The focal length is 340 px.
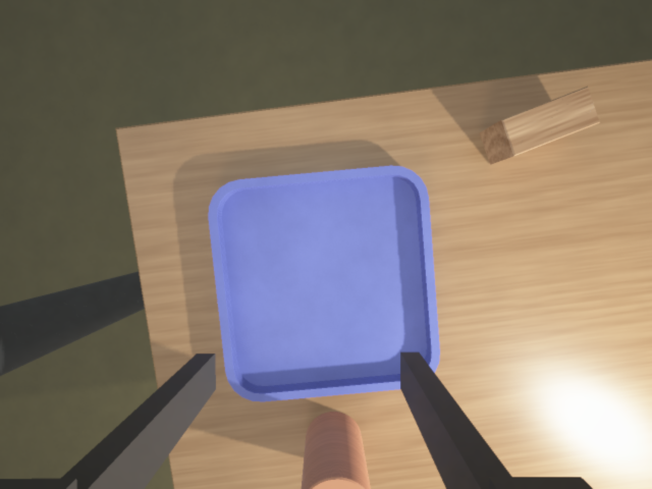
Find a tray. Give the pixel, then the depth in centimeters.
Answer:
(323, 281), 29.4 centimeters

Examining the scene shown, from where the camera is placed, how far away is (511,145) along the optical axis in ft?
0.83

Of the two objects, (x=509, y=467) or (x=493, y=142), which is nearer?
(x=493, y=142)

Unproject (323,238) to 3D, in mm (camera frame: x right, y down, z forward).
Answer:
(-2, -5, 292)

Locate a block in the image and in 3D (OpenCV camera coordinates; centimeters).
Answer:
[539, 125], at (16.0, -8.9, 25.2)

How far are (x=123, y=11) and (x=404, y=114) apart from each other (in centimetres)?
106.2

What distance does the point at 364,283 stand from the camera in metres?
0.29

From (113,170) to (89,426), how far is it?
0.77 m

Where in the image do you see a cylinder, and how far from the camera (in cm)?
[334,454], 24.6 cm

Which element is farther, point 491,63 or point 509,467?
point 491,63

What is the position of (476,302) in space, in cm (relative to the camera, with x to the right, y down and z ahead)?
(13.3, 5.1, 29.9)

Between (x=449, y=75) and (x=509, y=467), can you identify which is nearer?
(x=509, y=467)

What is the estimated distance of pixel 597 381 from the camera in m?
0.30

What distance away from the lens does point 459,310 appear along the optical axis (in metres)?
0.30

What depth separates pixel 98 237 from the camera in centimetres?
98.2

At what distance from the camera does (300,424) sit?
12.00 inches

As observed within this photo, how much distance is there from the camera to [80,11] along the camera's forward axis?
94.4cm

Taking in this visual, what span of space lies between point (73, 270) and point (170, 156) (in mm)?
936

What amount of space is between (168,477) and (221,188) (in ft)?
3.73

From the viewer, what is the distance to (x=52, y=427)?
1015 millimetres
